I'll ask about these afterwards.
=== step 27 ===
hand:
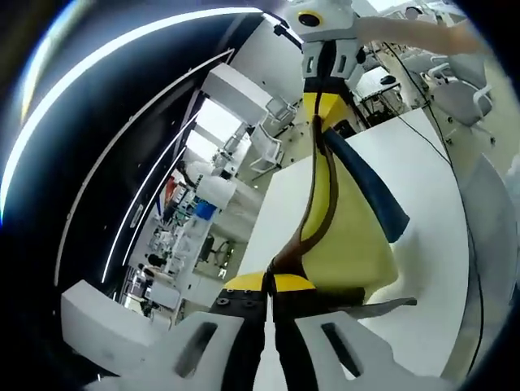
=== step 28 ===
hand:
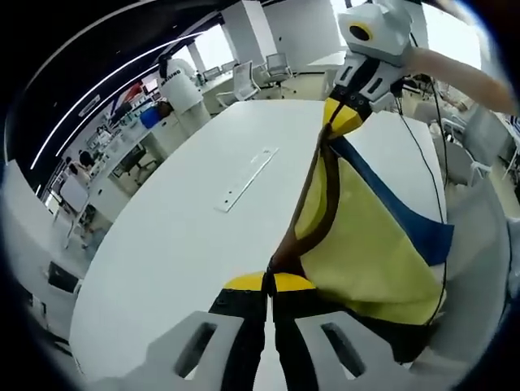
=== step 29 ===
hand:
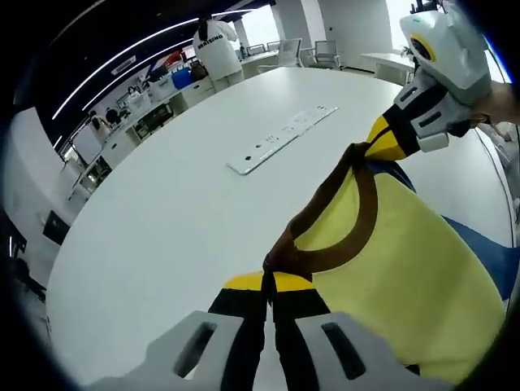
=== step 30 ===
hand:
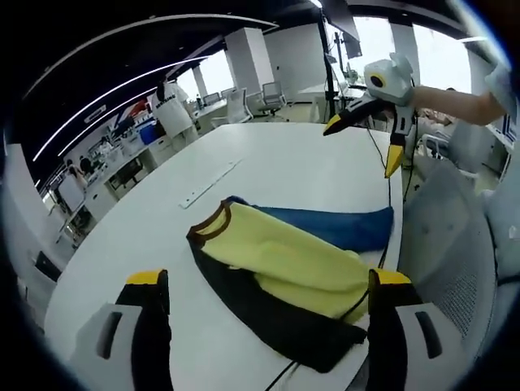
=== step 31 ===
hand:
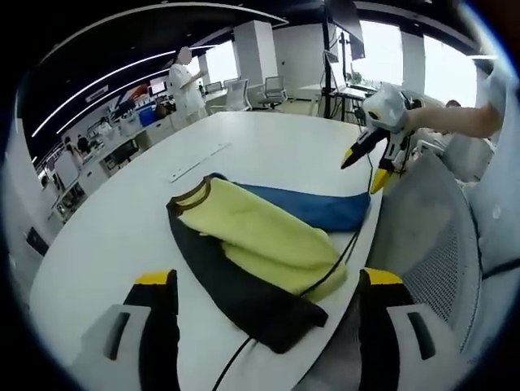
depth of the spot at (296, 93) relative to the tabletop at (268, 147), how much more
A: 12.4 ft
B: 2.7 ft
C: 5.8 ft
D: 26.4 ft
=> A
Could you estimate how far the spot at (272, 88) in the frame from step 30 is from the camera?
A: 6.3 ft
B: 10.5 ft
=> B
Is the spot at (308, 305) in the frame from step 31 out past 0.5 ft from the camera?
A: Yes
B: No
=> A
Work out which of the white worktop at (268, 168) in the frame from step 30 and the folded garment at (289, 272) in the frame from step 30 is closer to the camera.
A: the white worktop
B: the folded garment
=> B
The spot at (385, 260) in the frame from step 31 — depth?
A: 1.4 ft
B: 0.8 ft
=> B
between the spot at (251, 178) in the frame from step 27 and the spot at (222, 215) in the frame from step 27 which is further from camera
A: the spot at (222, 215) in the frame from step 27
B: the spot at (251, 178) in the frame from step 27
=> B
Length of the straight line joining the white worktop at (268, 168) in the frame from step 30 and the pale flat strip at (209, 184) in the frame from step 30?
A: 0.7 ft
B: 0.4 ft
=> A
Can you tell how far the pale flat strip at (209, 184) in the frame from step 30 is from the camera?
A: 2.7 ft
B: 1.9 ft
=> B
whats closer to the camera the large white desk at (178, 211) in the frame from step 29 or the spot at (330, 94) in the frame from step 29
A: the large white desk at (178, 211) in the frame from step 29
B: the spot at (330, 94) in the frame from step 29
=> A
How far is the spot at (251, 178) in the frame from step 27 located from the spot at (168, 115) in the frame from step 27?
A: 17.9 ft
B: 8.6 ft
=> B
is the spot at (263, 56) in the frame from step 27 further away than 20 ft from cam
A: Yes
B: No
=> B
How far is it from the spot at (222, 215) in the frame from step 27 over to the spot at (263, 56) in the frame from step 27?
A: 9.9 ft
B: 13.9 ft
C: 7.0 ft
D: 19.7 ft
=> B
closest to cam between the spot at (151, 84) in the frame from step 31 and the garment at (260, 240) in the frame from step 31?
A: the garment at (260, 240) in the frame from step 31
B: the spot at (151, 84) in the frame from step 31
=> A
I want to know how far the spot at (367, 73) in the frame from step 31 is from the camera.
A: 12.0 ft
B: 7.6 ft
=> B
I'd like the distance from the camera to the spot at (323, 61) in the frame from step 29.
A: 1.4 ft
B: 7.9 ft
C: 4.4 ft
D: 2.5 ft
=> B
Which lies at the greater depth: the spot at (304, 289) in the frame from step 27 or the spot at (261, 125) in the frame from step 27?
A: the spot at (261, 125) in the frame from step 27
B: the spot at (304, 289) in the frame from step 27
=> A
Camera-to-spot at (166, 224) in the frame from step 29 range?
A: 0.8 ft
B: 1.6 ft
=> A
